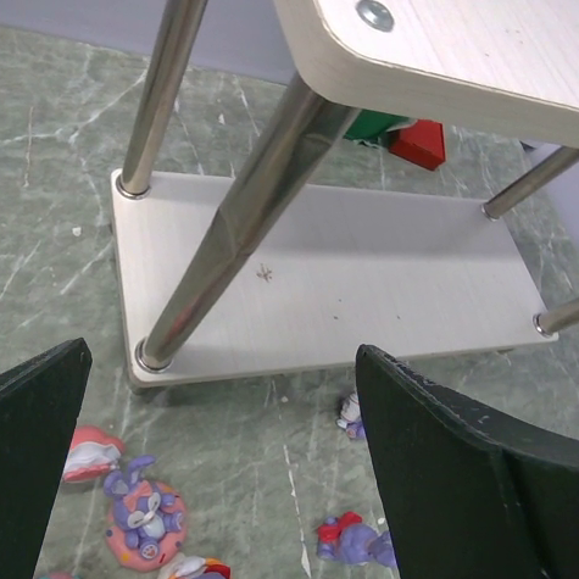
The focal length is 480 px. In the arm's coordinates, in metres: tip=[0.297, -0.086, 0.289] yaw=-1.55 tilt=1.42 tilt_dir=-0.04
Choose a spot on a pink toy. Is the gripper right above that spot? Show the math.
Pink toy: pixel (95, 450)
Spot straight below the gripper: (110, 472)
Gap right in the image ≈ -0.013 m
Gap up in the image ≈ 0.011 m
Image right, in the arm's axes = (cos(yaw), sin(yaw)) = (cos(-1.55), sin(-1.55)) = (0.021, -1.000)
Image up, in the arm's axes = (-sin(yaw), cos(yaw)) = (1.000, 0.021)
Move = gap right · image right + gap up · image up = -0.013 · (0.021, -1.000) + 0.011 · (1.000, 0.021) = (0.011, 0.013) m
New position = tip + move = (0.297, -0.086) + (0.011, 0.013) = (0.308, -0.073) m
Length of the move = √(0.011² + 0.013²) = 0.017 m
Lined up (within 0.02 m)? 0.017 < 0.02, so yes
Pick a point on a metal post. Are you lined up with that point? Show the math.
Metal post: pixel (182, 17)
Spot straight below the gripper: (110, 472)
Gap right in the image ≈ -0.021 m (as if seen from straight overhead; perspective puts the point's pixel right of the landing spot)
Gap up in the image ≈ 0.225 m
Image right, in the arm's axes = (cos(yaw), sin(yaw)) = (cos(-1.55), sin(-1.55)) = (0.021, -1.000)
Image up, in the arm's axes = (-sin(yaw), cos(yaw)) = (1.000, 0.021)
Move = gap right · image right + gap up · image up = -0.021 · (0.021, -1.000) + 0.225 · (1.000, 0.021) = (0.225, 0.026) m
New position = tip + move = (0.297, -0.086) + (0.225, 0.026) = (0.522, -0.060) m
Length of the move = √(0.225² + 0.026²) = 0.226 m
Lined up (within 0.02 m)? 0.226 ≥ 0.02, so no
